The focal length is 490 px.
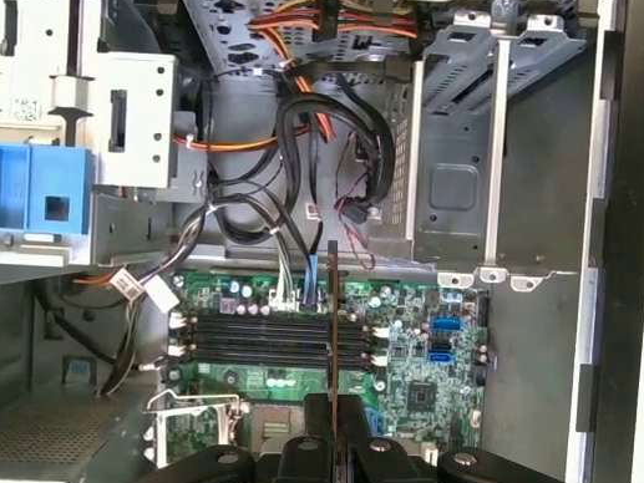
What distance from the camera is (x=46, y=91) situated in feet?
0.713

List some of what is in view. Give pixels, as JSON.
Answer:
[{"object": "ram", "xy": [331, 315]}]

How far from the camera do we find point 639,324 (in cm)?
22.6

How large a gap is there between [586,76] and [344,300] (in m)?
0.203

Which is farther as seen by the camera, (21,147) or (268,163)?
(268,163)

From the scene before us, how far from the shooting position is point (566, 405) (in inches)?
9.39

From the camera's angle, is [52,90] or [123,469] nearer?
[52,90]

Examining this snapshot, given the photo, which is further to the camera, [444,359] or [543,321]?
[444,359]

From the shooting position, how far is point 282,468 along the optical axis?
101 mm

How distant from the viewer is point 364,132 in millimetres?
273

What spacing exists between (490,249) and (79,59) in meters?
0.210

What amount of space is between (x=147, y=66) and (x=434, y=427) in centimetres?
31.9

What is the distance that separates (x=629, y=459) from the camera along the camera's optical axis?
22.7 cm

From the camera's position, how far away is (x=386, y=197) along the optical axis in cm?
30.5

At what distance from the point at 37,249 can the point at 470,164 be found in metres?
0.307

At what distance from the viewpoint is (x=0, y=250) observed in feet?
0.700

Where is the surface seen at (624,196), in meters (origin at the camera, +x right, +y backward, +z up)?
(0.135, -0.226, 0.020)

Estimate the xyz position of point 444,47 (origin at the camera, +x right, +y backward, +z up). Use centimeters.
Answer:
(6.3, -25.9, 10.0)
